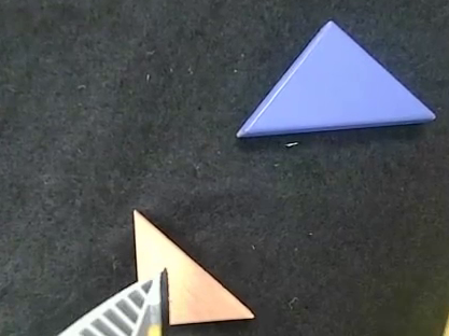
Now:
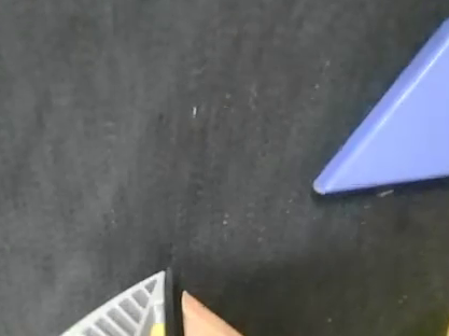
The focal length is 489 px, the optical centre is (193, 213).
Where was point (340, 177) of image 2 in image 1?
[257, 126]
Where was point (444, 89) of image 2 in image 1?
[325, 67]
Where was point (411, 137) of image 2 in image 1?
[305, 99]
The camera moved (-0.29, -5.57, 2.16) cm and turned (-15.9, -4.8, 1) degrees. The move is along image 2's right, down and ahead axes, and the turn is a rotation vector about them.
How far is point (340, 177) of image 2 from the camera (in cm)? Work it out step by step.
Same point in image 1: (257, 126)
Lens distortion: small
Corrected for the turn = (257, 126) rotated by (15.9, 4.8, -1) degrees = (305, -30)
Shift in y = -30 - 177 = -207 px
Pixels from centre = -30 - 213 = -243 px
Depth = (focal length · move down - pixels from centre · move ahead) / shift = (489 · (-5.57) - (-243) · 2.16) / (-207) = (-2723.73 - (-524.88)) / (-207) = -2198.85 / (-207) = 10.6 cm
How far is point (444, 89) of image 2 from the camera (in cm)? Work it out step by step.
Same point in image 1: (325, 67)
Lens distortion: small
Corrected for the turn = (325, 67) rotated by (15.9, 4.8, -1) degrees = (388, -109)
Shift in y = -109 - 89 = -198 px
Pixels from centre = -109 - 213 = -322 px
Depth = (focal length · move down - pixels from centre · move ahead) / shift = (489 · (-5.57) - (-322) · 2.16) / (-198) = (-2723.73 - (-695.52)) / (-198) = -2028.21 / (-198) = 10.2 cm
